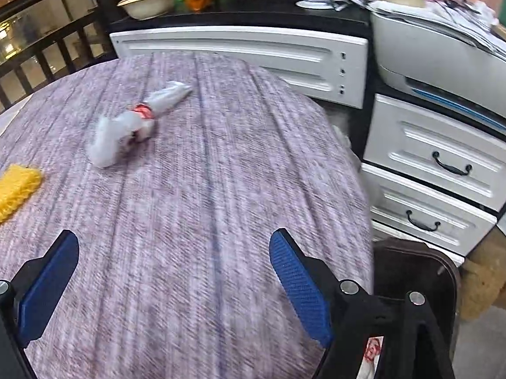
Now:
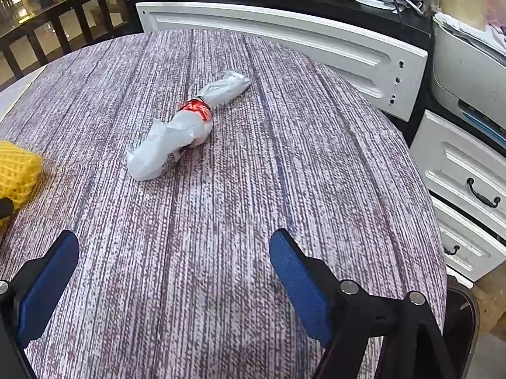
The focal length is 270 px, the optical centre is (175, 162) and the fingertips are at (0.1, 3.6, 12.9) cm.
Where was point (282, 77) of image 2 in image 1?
[219, 81]
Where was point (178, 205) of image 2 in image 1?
[126, 181]
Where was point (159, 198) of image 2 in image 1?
[114, 178]
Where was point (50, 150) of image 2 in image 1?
[36, 158]
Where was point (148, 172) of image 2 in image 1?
[105, 160]
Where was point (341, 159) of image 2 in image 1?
[259, 134]
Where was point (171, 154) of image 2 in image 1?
[123, 146]
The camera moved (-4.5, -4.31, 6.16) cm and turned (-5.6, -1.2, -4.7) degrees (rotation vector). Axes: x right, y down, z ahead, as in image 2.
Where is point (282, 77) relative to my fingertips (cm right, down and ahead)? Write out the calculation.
In image 1: (219, 81)
Lens distortion: too large to triangulate
Depth by eye ≈ 28.6 cm
Right of the camera ≈ 12.5 cm
Down from the camera ≈ -9.8 cm
Offset = (right, down, depth) - fingertips = (12.5, -9.8, 28.6) - (0.1, 3.6, 12.9) = (12.4, -13.4, 15.7) cm
Between the fingers? no
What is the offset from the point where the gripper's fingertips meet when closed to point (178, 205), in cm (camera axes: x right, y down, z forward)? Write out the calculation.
In image 1: (126, 181)
Lens distortion: small
Without the rotation = (126, 181) rotated by (5.6, 1.2, 4.7) degrees = (132, 151)
Parallax in y = 151 - 205 = -54 px
Pixels from centre = 151 - 162 = -11 px
Depth = (focal length × move down - pixels from centre × move ahead) / parallax = (270 × (-4.31) - (-11) × 6.16) / (-54) = (-1163.7 - (-67.76)) / (-54) = -1095.94 / (-54) = 20.3 cm
Right of the camera = (x - centre x) × depth / focal length = (178 - 175) × 20.3 / 270 = 0.2 cm
Down from the camera = (y - centre y) × depth / focal length = (205 - 162) × 20.3 / 270 = 3.2 cm
Offset = (right, down, depth) - fingertips = (0.2, 3.2, 20.3) - (0.1, 3.6, 12.9) = (0.1, -0.4, 7.4) cm
Between the fingers? no
